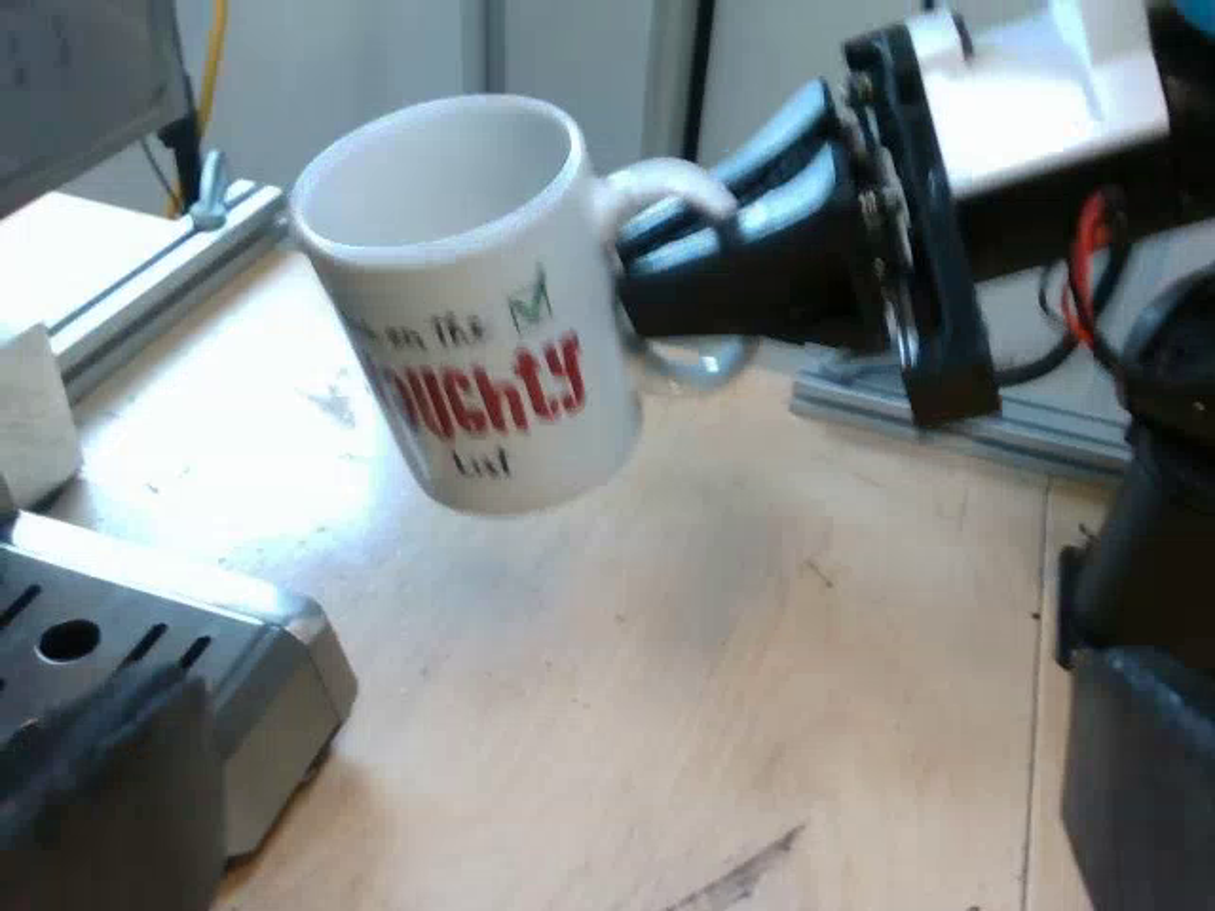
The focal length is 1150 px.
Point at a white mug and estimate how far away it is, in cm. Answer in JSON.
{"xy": [475, 304], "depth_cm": 29.3}
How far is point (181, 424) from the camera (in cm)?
55.7
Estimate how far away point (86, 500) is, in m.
0.51
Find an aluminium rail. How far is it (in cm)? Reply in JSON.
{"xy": [1043, 439], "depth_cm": 57.8}
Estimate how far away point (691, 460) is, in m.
0.57
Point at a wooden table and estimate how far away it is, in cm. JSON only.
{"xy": [722, 646], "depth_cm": 47.2}
